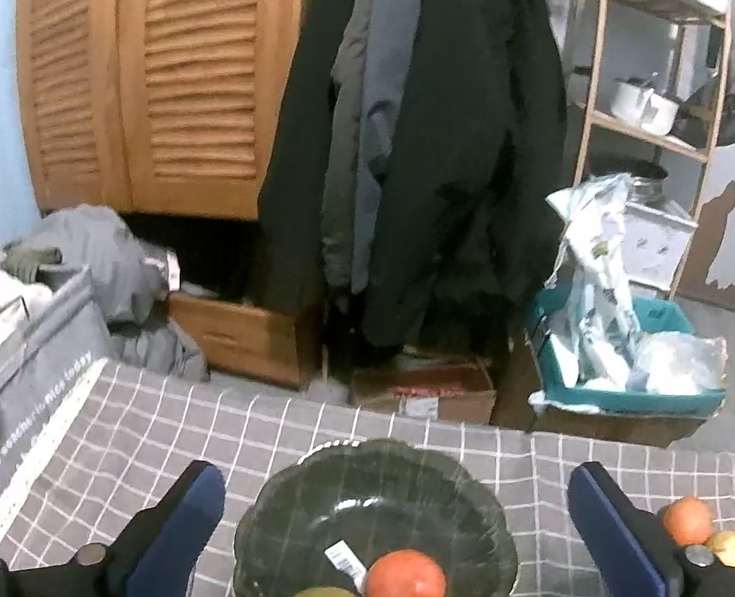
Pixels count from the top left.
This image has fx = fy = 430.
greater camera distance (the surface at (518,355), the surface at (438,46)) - The surface at (518,355).
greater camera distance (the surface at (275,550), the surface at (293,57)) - The surface at (293,57).
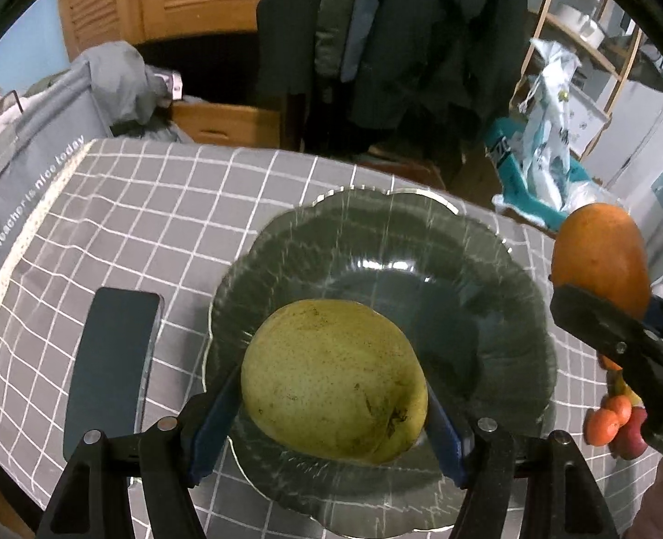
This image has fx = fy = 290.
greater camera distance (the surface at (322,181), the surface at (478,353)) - The surface at (322,181).
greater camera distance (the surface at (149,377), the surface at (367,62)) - The surface at (367,62).
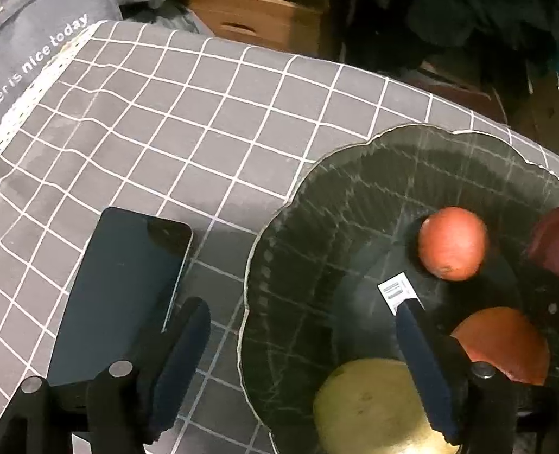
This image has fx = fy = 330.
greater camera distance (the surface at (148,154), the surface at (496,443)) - The surface at (148,154).
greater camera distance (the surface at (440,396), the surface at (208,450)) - The surface at (208,450).
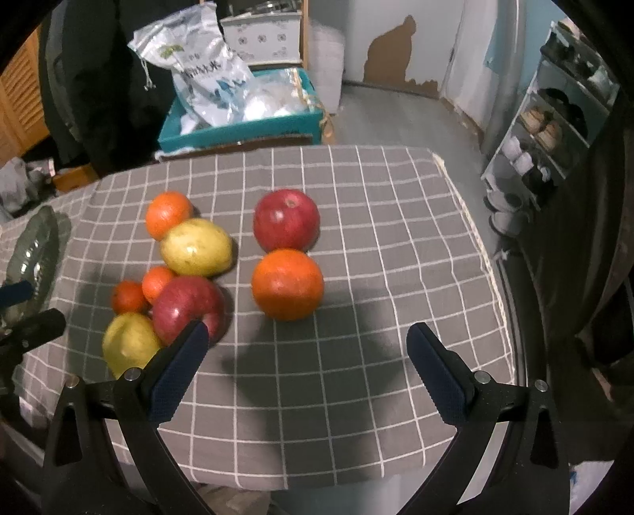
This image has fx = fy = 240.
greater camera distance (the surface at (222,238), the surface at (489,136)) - The surface at (489,136).
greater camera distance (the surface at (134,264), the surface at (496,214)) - The surface at (496,214).
